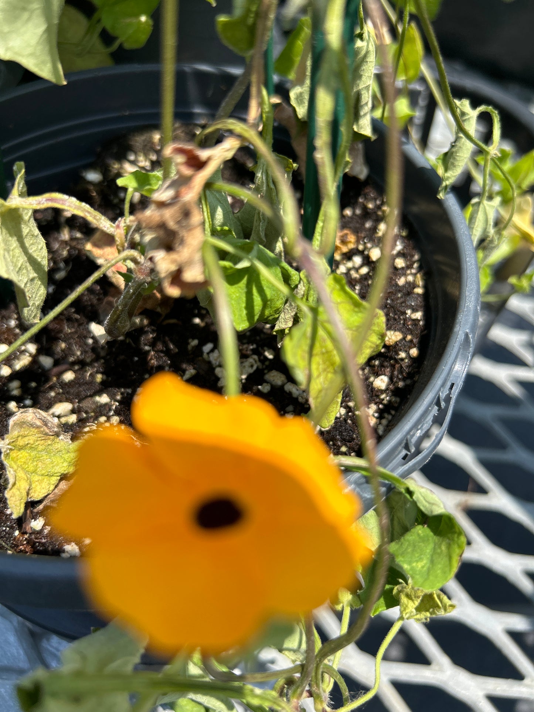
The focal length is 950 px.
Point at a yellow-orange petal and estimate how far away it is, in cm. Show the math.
Position in the image: (241, 433)
Edges: (138, 393), (360, 506)
Apparent span = √((360 - 138)² + (506 - 393)²) = 249 px
True span ≈ 3.0 cm
Distance = focal length · true span / apparent span = 950 · 3.0 / 249 = 11.4 cm
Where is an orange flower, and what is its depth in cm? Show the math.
Position in the image: (210, 517)
Edges: (67, 492), (368, 549)
Apparent span = √((368 - 67)² + (549 - 492)²) = 306 px
True span ≈ 3.8 cm
Distance = focal length · true span / apparent span = 950 · 3.8 / 306 = 11.8 cm
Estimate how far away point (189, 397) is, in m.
0.118
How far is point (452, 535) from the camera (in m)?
0.182
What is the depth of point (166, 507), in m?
0.124
